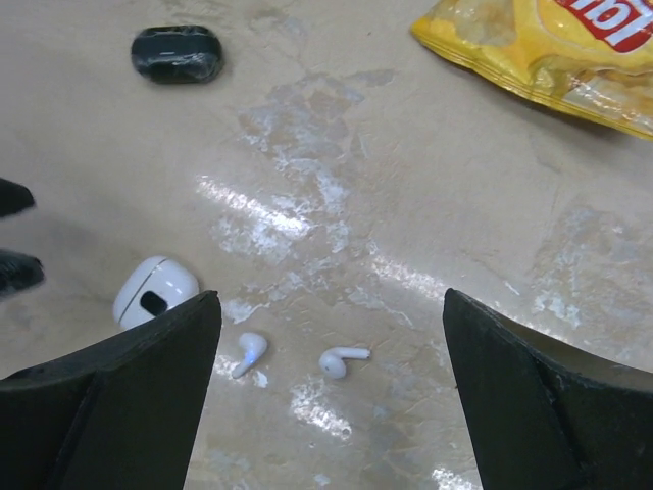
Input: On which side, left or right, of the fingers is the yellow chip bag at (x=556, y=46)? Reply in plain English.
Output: The yellow chip bag at (x=556, y=46) is positioned to the gripper's right.
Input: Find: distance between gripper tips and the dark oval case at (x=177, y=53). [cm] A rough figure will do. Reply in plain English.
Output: Right now, the dark oval case at (x=177, y=53) is 23 centimeters from the gripper tips.
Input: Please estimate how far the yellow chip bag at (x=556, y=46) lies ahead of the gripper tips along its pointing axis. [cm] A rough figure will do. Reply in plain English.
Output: Projected onto the approach axis, the distance from the fingertips to the yellow chip bag at (x=556, y=46) comes to 18 centimeters.
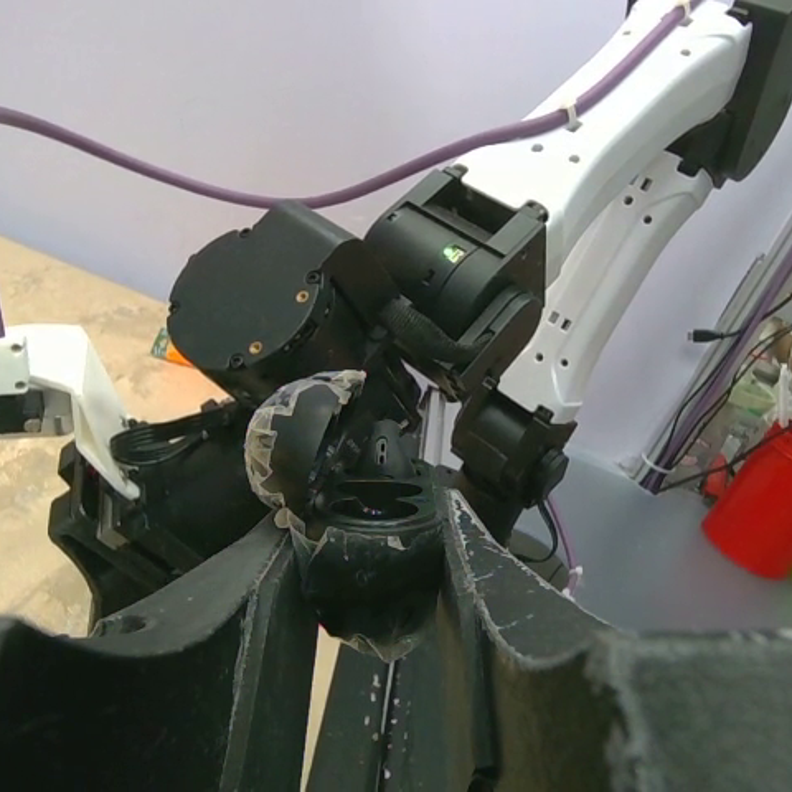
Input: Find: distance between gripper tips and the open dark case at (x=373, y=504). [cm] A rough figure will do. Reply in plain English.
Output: Right now, the open dark case at (x=373, y=504) is 3 centimeters from the gripper tips.
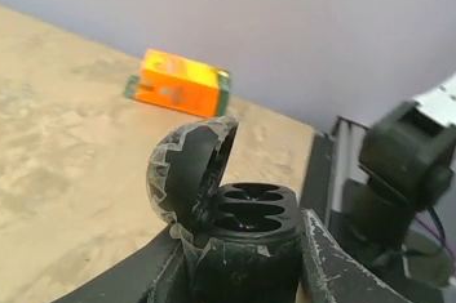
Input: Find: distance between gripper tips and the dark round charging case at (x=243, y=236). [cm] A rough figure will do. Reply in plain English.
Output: Right now, the dark round charging case at (x=243, y=236) is 4 centimeters from the gripper tips.
